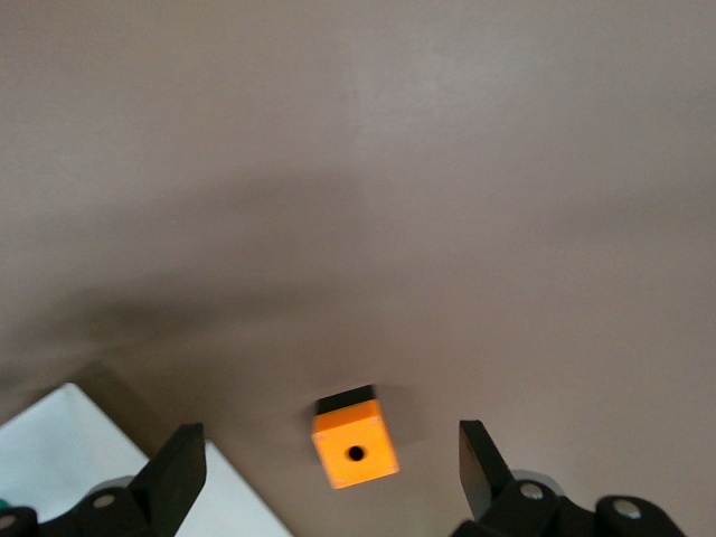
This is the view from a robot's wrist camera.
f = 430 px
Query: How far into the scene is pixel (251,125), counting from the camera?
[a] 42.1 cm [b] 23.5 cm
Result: a
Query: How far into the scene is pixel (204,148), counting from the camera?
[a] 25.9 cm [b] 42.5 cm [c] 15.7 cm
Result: b
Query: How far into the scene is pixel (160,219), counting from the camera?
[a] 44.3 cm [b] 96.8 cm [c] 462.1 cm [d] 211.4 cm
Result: a
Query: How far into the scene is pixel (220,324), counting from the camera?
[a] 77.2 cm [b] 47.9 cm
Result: b
